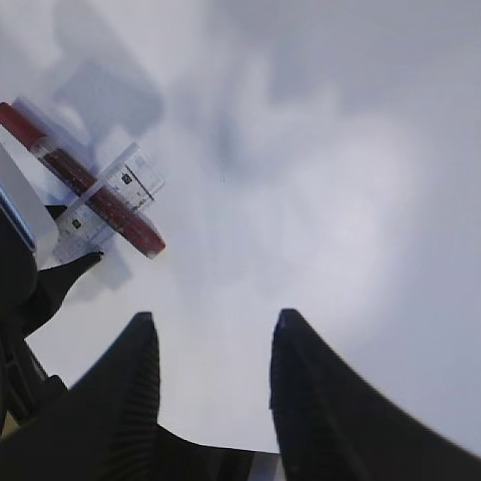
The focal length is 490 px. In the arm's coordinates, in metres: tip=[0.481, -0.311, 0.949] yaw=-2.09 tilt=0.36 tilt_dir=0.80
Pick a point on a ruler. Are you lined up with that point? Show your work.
Ruler: at (135, 183)
Going straight down, the gripper lands at: (305, 179)
Error right in the image ≈ -0.095 m
Error up in the image ≈ -0.009 m
Image right, in the arm's axes = (cos(yaw), sin(yaw)) = (cos(-2.09), sin(-2.09)) = (-0.496, -0.868)
Image up, in the arm's axes = (-sin(yaw), cos(yaw)) = (0.868, -0.496)
Move = error right × image right + error up × image up = -0.095 × (-0.496, -0.868) + (-0.009) × (0.868, -0.496) = (0.039, 0.087) m
Goal = tip + move = (0.481, -0.311) + (0.039, 0.087) = (0.520, -0.224) m
Length of the move = √(0.039² + 0.087²) = 0.095 m
Lined up (within 0.02 m)? 0.095 ≥ 0.02, so no
